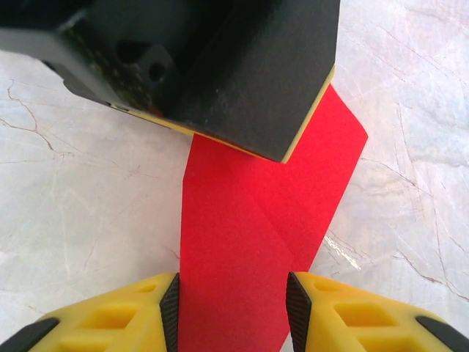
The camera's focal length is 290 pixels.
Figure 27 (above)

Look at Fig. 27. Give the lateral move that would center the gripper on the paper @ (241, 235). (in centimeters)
About 0.3cm to the right, I think.
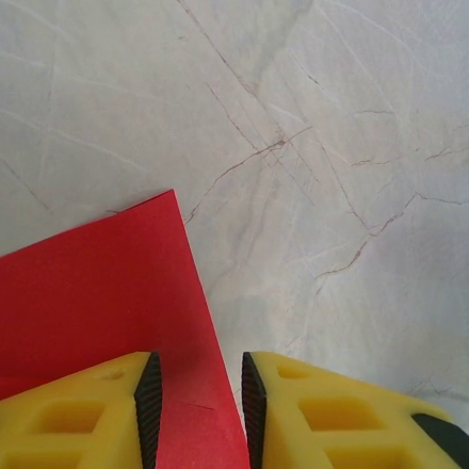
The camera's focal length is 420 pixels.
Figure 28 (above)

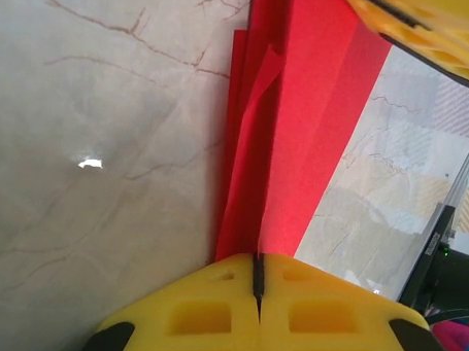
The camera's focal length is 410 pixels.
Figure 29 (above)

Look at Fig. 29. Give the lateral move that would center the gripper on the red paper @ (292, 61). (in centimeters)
0.7cm to the right.
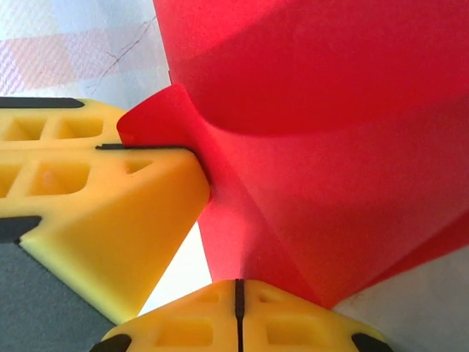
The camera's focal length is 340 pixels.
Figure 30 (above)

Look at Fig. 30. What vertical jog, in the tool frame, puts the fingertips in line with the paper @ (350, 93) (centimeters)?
6.1cm up.
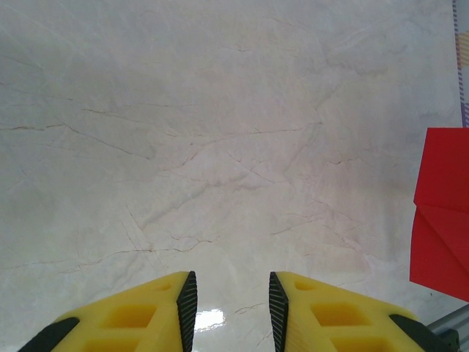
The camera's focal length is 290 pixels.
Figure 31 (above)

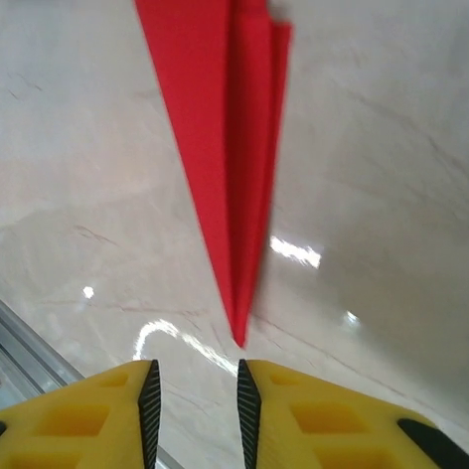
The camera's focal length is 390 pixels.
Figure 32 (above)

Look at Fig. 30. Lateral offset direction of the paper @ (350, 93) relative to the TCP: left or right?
Looks like right.
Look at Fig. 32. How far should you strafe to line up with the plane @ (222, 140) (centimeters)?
That's 0.7cm to the right.
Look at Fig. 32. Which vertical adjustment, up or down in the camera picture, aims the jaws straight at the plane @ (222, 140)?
Head up to aim at the plane @ (222, 140).
